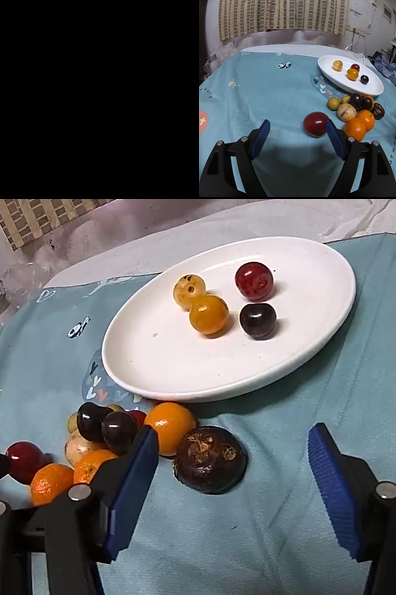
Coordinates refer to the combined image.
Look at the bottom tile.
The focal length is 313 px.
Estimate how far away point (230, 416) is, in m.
0.224
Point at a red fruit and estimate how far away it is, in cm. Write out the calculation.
Position in the image: (253, 279)
Edge pixels: (239, 266), (268, 295)
Size in pixels = sqrt((268 - 239)**2 + (295 - 266)**2) = 41 px
Physical size ~ 4.1 cm
Depth = focal length * physical size / size in pixels = 313 * 4.1 / 41 = 31.3 cm
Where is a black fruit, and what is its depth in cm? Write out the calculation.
Position in the image: (258, 320)
Edge pixels: (257, 303), (259, 340)
Size in pixels = sqrt((259 - 257)**2 + (340 - 303)**2) = 37 px
Physical size ~ 3.2 cm
Depth = focal length * physical size / size in pixels = 313 * 3.2 / 37 = 27.1 cm
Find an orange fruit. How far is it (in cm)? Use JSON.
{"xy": [209, 315], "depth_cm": 28.3}
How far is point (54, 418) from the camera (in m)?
0.290
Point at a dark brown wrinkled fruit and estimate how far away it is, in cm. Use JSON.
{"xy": [210, 460], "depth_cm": 18.3}
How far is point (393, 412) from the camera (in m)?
0.172
